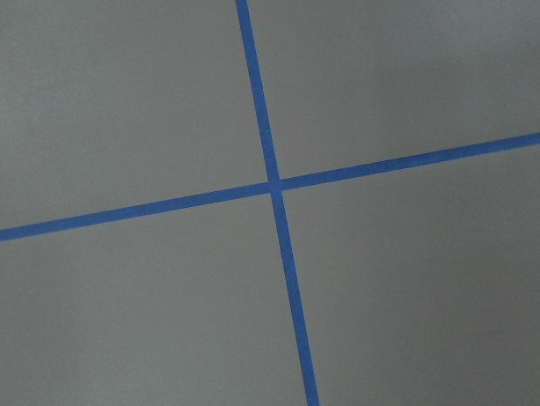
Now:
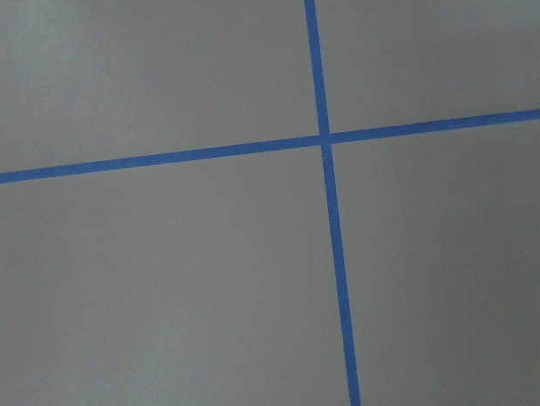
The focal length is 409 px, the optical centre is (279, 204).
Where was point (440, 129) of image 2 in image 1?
[401, 167]
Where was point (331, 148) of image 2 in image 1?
[281, 195]
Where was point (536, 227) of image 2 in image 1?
[516, 270]
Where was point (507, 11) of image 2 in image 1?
[464, 34]
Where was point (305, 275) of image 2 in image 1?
[262, 342]
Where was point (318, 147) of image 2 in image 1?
[268, 195]
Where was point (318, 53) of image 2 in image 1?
[261, 91]
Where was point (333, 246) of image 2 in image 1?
[292, 306]
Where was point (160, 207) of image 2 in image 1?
[93, 274]
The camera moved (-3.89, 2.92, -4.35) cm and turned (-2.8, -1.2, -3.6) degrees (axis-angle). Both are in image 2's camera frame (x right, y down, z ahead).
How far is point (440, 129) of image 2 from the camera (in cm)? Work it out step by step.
Same point in image 1: (401, 167)
Lens distortion: small
With the camera's turn undone = (401, 167) rotated by (2.8, 1.2, 3.6) degrees = (414, 155)
Shift in x = 414 - 440 = -26 px
Pixels from centre = 414 - 279 = 135 px
Depth = (focal length * move right - pixels from centre * move ahead) / shift = (409 * (-3.89) - 135 * (-4.35)) / (-26) = (-1591.01 - (-587.25)) / (-26) = -1003.76 / (-26) = 38.6 cm
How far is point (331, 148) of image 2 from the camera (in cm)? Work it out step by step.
Same point in image 1: (281, 195)
Lens distortion: small
With the camera's turn undone = (281, 195) rotated by (2.8, 1.2, 3.6) degrees = (291, 175)
Shift in x = 291 - 331 = -40 px
Pixels from centre = 291 - 279 = 12 px
Depth = (focal length * move right - pixels from centre * move ahead) / shift = (409 * (-3.89) - 12 * (-4.35)) / (-40) = (-1591.01 - (-52.2)) / (-40) = -1538.81 / (-40) = 38.5 cm
